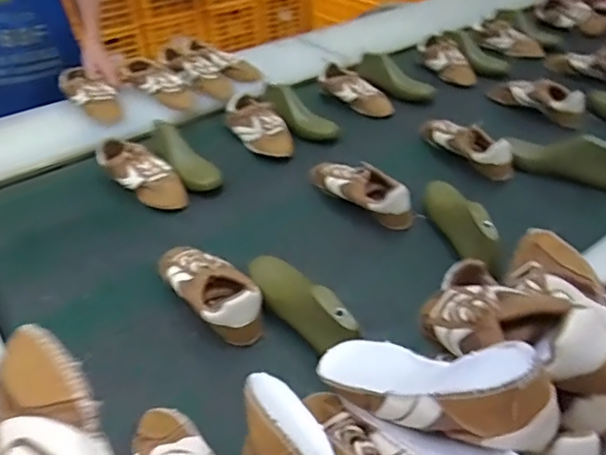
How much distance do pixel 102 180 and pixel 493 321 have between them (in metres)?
0.817

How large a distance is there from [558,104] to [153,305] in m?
0.978

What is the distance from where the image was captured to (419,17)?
173.9 centimetres

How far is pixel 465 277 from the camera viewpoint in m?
0.671

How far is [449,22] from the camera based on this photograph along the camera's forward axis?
1704 mm

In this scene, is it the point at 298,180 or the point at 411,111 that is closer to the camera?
the point at 298,180

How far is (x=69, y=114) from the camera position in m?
1.198

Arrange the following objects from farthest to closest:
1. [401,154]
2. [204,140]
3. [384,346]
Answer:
[401,154], [204,140], [384,346]

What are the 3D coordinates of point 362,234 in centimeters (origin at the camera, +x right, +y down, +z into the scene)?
(10.0, 1.2, 90.3)

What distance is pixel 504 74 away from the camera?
1.372 metres

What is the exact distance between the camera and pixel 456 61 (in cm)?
146.2

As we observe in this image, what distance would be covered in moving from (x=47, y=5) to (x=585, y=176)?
4.094 ft

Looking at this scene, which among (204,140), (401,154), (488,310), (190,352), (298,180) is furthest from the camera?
(401,154)

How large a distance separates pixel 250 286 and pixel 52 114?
739 mm

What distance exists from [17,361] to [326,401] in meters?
0.333

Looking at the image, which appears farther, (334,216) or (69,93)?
(69,93)

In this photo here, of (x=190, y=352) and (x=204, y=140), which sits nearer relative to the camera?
(x=190, y=352)

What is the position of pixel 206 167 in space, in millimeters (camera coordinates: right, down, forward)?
(-186, -115, 1025)

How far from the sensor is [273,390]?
0.456 meters

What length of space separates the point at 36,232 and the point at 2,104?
0.505 m

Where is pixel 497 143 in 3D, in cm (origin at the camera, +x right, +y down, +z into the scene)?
(37.7, -16.3, 103.8)

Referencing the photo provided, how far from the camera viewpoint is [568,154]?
0.996 meters

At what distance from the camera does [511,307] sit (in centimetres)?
49.6
